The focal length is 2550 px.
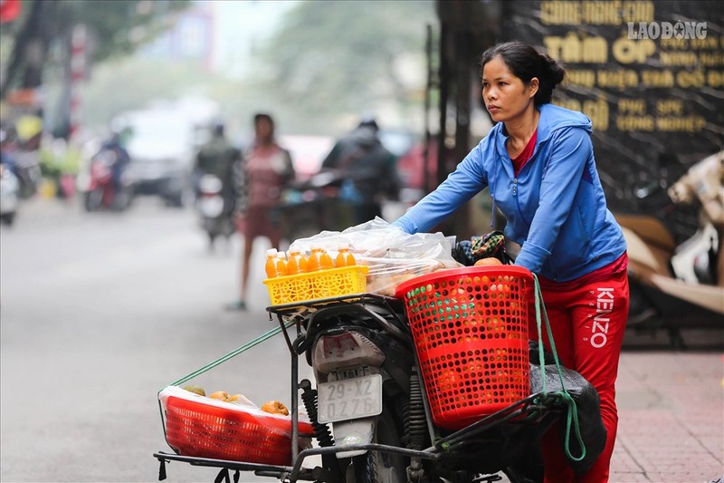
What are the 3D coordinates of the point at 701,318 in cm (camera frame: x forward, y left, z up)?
(1867, -249, -56)

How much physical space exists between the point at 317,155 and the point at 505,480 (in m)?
56.5

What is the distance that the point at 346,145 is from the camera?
91.0 ft

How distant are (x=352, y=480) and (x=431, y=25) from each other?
49.5 ft

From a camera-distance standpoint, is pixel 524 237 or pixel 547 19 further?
pixel 547 19

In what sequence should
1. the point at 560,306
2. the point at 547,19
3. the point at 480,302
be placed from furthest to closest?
the point at 547,19
the point at 560,306
the point at 480,302

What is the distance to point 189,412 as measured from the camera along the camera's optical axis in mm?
8336

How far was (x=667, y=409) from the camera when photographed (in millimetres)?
14508

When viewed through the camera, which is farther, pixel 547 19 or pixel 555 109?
pixel 547 19

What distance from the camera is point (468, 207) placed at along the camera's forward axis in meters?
22.4

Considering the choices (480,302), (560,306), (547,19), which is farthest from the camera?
(547,19)

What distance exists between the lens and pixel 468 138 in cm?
2144

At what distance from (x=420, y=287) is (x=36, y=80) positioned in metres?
61.1

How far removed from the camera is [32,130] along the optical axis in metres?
64.5

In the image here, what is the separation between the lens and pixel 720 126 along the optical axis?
18.7 meters

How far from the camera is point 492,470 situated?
8531 mm

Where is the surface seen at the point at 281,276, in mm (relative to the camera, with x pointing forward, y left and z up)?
(7973, 253, -110)

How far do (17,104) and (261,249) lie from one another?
26.9 meters

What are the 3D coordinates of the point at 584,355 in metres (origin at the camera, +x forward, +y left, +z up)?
(8.91, -0.78, -0.40)

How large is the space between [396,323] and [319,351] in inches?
10.4

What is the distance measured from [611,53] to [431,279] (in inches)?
438

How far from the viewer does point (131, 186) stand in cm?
6487

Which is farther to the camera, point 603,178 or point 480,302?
point 603,178
